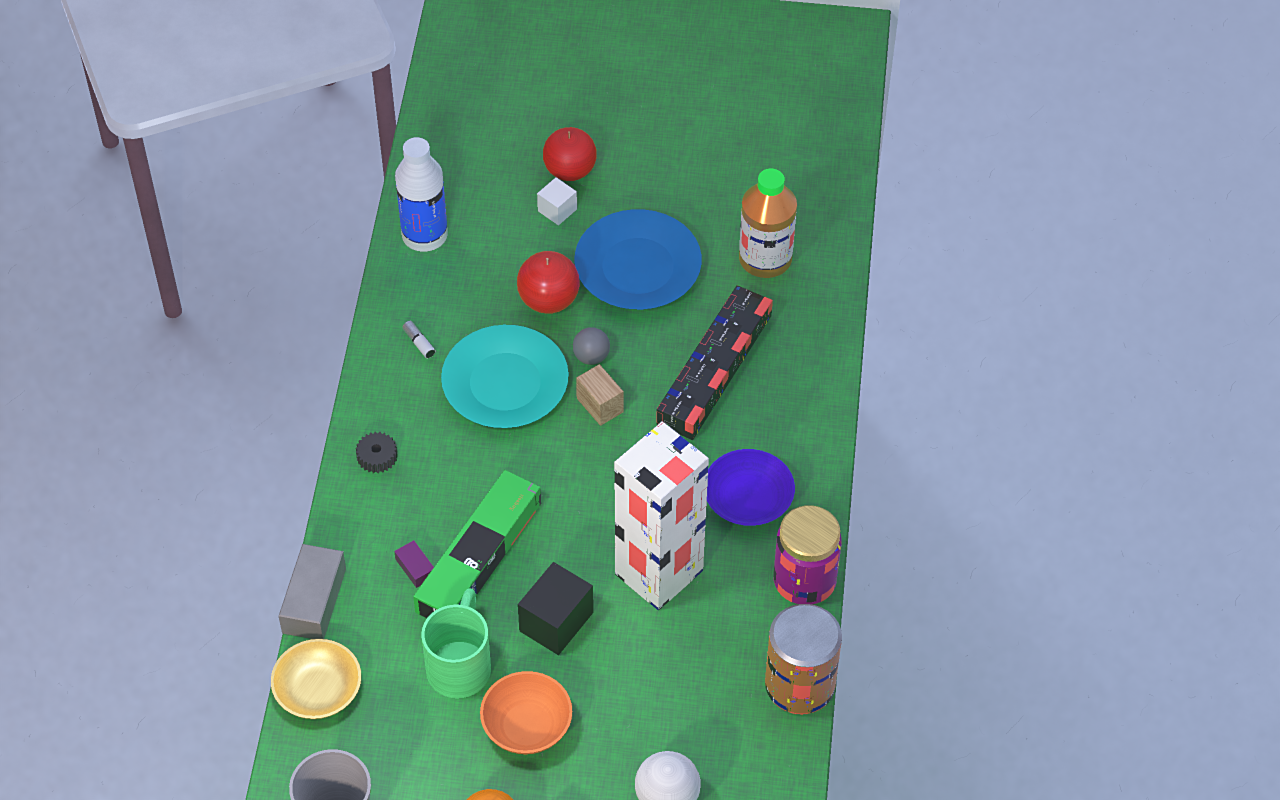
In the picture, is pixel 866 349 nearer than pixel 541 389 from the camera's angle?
No

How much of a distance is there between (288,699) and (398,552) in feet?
0.673

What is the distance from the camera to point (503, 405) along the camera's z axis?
2926mm

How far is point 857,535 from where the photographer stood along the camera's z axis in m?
3.872

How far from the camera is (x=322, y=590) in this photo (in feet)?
9.003

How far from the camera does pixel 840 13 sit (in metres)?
3.284

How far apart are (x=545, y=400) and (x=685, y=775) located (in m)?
0.520

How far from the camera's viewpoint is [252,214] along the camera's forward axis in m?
4.221

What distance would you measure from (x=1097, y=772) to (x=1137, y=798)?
0.216 ft

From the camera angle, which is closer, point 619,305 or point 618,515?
point 618,515

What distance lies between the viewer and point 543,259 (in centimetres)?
296.9

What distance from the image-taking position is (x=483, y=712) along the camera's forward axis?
2.672 m

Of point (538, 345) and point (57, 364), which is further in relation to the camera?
point (57, 364)

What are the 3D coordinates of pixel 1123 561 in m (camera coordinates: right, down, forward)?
(0.720, 0.241, 3.848)

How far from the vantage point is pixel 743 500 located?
2.855m

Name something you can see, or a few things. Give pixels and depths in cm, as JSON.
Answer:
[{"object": "box", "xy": [660, 515], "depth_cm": 262.1}]

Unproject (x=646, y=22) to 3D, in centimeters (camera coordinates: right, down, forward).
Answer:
(0.8, -47.8, 327.3)

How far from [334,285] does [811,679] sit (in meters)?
1.704
